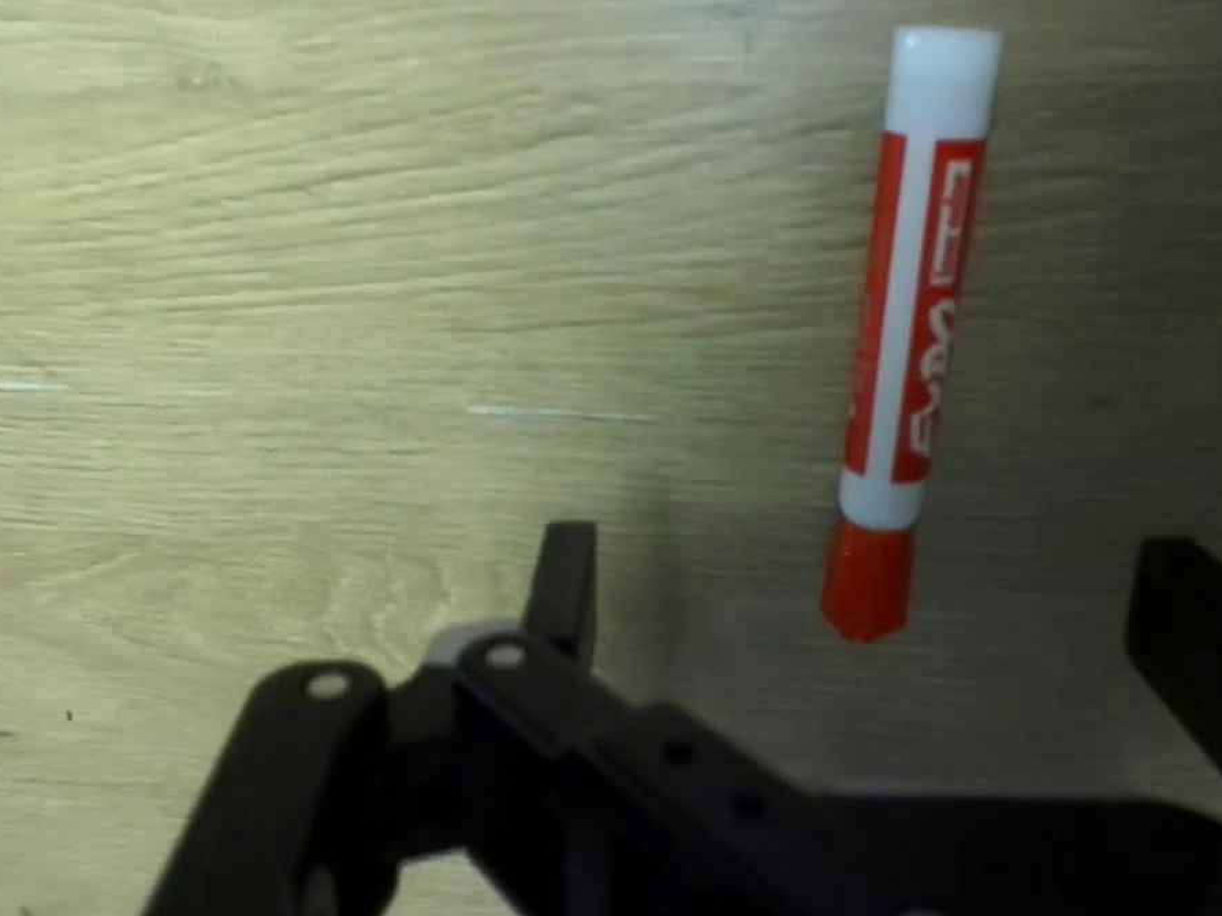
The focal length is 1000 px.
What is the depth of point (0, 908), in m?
0.312
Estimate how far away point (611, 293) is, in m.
0.208
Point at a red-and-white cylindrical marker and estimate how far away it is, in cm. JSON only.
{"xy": [904, 332], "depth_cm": 19.1}
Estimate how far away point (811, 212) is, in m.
0.195
